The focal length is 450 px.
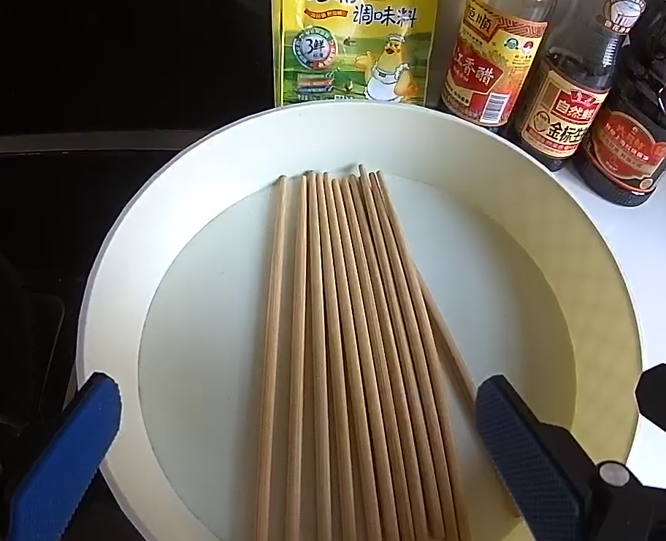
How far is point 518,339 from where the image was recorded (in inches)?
10.21

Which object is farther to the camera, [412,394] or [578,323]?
[578,323]

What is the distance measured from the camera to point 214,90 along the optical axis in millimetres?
311

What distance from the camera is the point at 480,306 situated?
26.9 cm

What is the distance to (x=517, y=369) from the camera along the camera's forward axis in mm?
249

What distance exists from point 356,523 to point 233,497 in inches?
2.46

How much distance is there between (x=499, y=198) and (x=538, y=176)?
36 mm

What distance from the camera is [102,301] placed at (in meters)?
0.20

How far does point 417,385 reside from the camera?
9.43 inches

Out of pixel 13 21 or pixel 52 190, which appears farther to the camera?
pixel 52 190

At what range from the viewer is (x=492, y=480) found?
214mm

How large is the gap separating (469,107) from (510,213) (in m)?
0.10

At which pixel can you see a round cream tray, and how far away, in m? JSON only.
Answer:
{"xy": [592, 288], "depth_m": 0.243}

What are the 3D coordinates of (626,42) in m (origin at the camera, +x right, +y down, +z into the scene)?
(0.247, -0.182, 0.275)

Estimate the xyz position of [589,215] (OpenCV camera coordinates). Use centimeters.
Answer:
(15.7, -3.1, 24.0)

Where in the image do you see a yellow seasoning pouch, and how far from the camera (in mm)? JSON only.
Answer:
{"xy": [356, 20], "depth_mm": 317}

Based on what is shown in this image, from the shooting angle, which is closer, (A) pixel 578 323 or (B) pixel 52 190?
(A) pixel 578 323

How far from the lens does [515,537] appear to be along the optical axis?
0.19 metres

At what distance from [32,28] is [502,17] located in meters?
0.35
